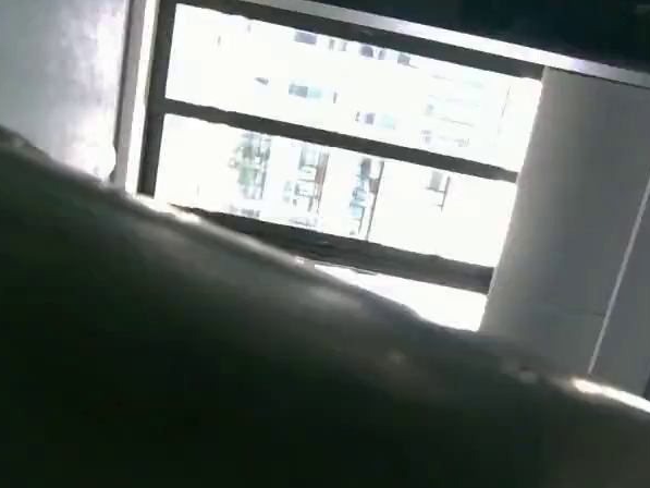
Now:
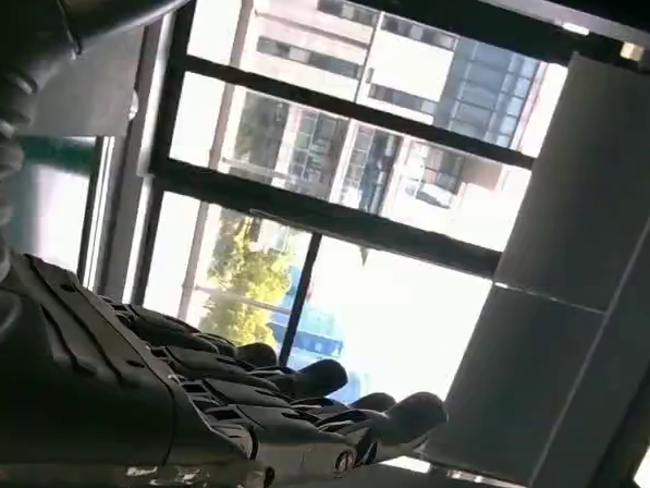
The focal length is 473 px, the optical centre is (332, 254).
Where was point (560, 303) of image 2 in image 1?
[557, 312]
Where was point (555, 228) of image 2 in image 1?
[545, 238]
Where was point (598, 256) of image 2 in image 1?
[590, 262]
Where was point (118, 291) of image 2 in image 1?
hidden
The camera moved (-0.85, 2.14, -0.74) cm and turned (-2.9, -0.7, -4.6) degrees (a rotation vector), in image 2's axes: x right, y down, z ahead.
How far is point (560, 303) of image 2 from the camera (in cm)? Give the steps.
In image 1: (557, 312)
Lens distortion: small
Without the rotation = (557, 312) rotated by (2.9, 0.7, 4.6) degrees = (558, 306)
Disparity in y = 306 - 303 = 3 px, too small to triangulate
Depth by eye: about 286.1 cm
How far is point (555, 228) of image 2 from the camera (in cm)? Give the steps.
In image 1: (545, 238)
Lens distortion: small
Without the rotation = (545, 238) rotated by (2.9, 0.7, 4.6) degrees = (554, 231)
Disparity in y = 231 - 228 = 3 px, too small to triangulate
Depth by eye: about 275.2 cm
